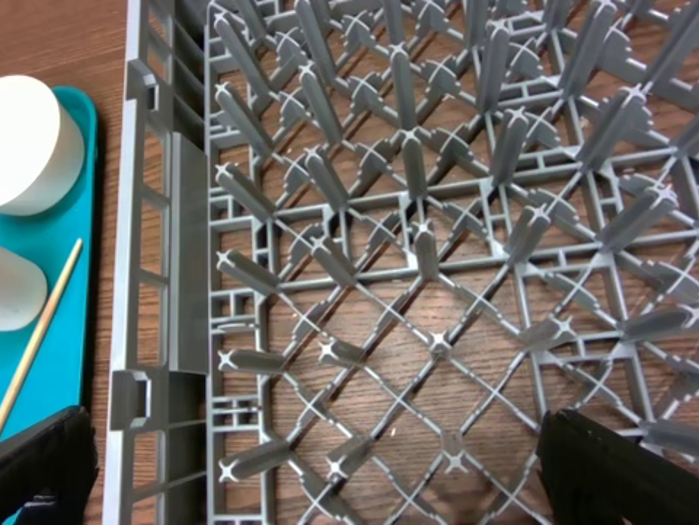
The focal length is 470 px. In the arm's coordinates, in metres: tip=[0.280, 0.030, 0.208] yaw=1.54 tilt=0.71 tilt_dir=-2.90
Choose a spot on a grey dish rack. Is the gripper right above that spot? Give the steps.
Grey dish rack: at (698, 181)
Going straight down, the gripper lands at: (395, 400)
Offset right in the picture ≈ 0.184 m
Offset up in the picture ≈ 0.128 m
Picture right, in the arm's axes = (cos(yaw), sin(yaw)) = (cos(1.54), sin(1.54)) = (0.031, 1.000)
Picture up, in the arm's axes = (-sin(yaw), cos(yaw)) = (-1.000, 0.031)
Move = offset right * picture right + offset up * picture up = 0.184 * (0.031, 1.000) + 0.128 * (-1.000, 0.031) = (-0.122, 0.188) m
New position = tip + move = (0.280, 0.030) + (-0.122, 0.188) = (0.158, 0.218) m
Length of the move = sqrt((-0.122)^2 + 0.188^2) = 0.224 m
Lined up (within 0.02 m)? 0.224 >= 0.02, so no
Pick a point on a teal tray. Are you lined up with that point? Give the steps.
Teal tray: at (38, 235)
Going straight down, the gripper lands at: (395, 400)
Offset right in the picture ≈ -0.299 m
Offset up in the picture ≈ 0.130 m
Picture right, in the arm's axes = (cos(yaw), sin(yaw)) = (cos(1.54), sin(1.54)) = (0.031, 1.000)
Picture up, in the arm's axes = (-sin(yaw), cos(yaw)) = (-1.000, 0.031)
Move = offset right * picture right + offset up * picture up = -0.299 * (0.031, 1.000) + 0.130 * (-1.000, 0.031) = (-0.139, -0.295) m
New position = tip + move = (0.280, 0.030) + (-0.139, -0.295) = (0.141, -0.265) m
Length of the move = sqrt((-0.139)^2 + (-0.295)^2) = 0.326 m
Lined up (within 0.02 m)? 0.326 >= 0.02, so no
